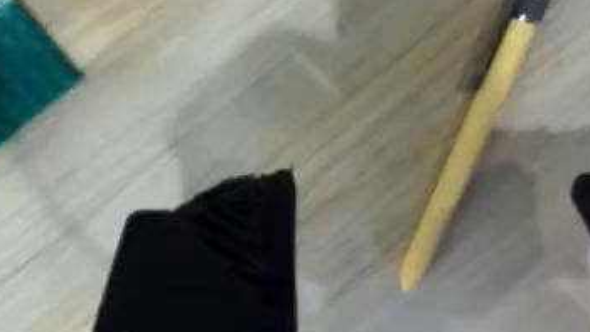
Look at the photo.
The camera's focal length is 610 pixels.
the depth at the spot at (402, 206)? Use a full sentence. By my estimate, the spot at (402, 206) is 24.6 cm from the camera.
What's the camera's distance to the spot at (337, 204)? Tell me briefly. The depth of the spot at (337, 204) is 24.7 cm.
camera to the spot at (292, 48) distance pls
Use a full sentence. Seen from the camera, the spot at (292, 48) lies at a depth of 23.2 cm.
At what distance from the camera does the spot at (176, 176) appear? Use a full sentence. Seen from the camera, the spot at (176, 176) lies at a depth of 24.7 cm.
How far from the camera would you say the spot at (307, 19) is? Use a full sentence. The distance between the lens and the spot at (307, 19) is 22.8 cm.
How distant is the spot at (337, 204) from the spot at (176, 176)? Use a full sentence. The spot at (176, 176) and the spot at (337, 204) are 6.6 cm apart.
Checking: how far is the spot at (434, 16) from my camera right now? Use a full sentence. Seen from the camera, the spot at (434, 16) lies at a depth of 22.6 cm.
